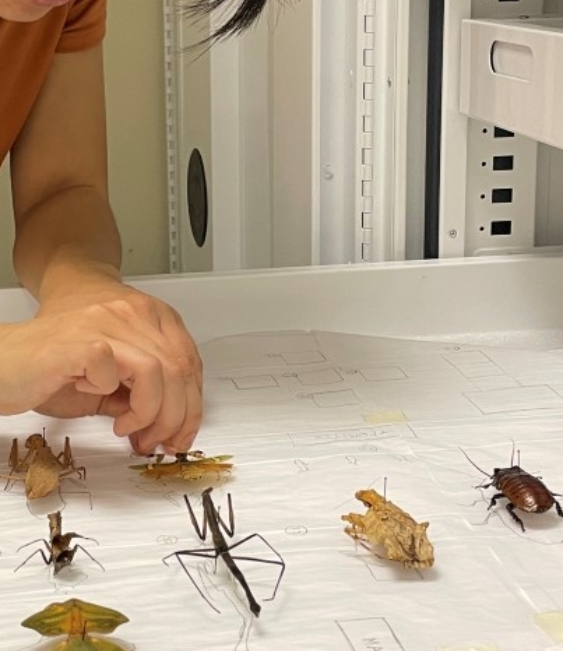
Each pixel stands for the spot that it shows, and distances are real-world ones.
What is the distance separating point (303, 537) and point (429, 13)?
2.21ft

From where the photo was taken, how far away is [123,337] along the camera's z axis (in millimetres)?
808

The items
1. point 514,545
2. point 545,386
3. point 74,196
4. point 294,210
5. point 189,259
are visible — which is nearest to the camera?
point 514,545

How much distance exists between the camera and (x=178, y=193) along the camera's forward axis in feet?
7.09

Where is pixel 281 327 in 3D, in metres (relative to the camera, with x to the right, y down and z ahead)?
(0.00, 0.00, 1.10)

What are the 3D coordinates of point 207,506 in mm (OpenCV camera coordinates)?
(-46, 107, 702)

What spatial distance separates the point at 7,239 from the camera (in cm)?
214

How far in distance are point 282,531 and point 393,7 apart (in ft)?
2.14

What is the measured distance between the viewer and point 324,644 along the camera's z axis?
621 millimetres

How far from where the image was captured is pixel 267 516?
29.1 inches

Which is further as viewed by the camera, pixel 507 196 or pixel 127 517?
pixel 507 196

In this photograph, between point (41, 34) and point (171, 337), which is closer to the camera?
point (171, 337)

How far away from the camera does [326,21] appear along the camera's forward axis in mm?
1226

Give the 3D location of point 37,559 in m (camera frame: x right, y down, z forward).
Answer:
(-0.15, 0.14, 0.68)

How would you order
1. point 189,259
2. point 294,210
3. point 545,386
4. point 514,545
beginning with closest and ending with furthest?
point 514,545 < point 545,386 < point 294,210 < point 189,259

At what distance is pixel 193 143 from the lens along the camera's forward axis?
197cm

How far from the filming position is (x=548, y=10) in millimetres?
1197

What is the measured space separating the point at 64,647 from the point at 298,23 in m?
0.91

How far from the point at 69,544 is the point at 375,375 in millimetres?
343

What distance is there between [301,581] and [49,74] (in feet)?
2.14

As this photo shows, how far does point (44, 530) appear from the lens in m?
0.72

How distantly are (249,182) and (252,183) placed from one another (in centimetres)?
1

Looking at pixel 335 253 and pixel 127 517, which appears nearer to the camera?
pixel 127 517
